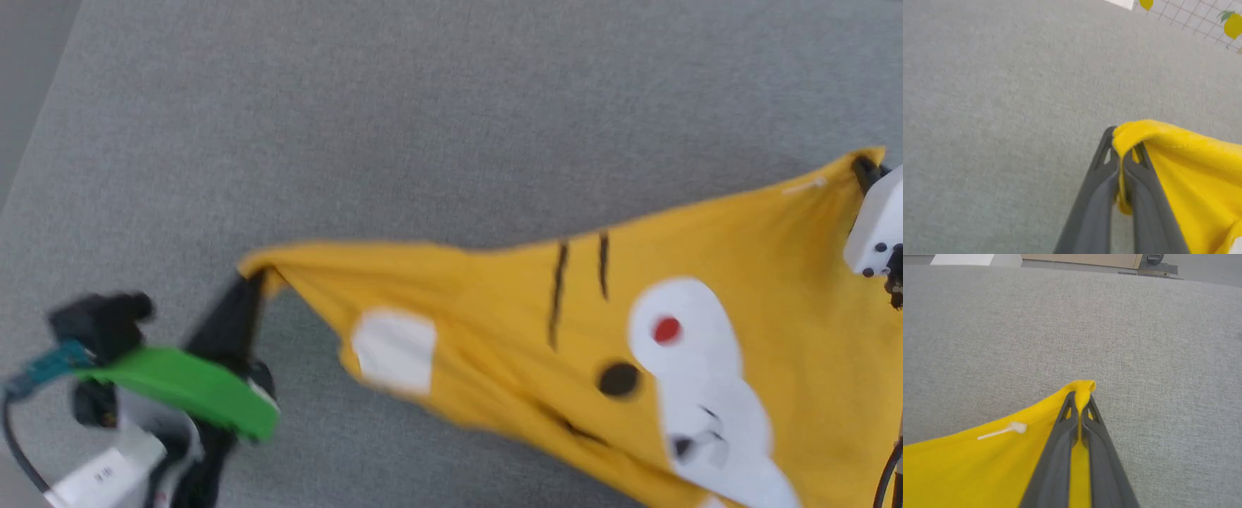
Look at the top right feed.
1. Can you tell how much farther the camera is from the point at 1057,123 than from the point at 921,243? (Unit: cm) Answer in a sentence.
My estimate is 5.1 centimeters.
2. i need the depth for the point at 986,252
(Unit: cm) Tell me briefly.
Maybe 16.8 centimeters.
3. From the point at 1052,15, how far is the point at 921,243? (Unit: cm) Tell me briefly.
26.2 centimeters
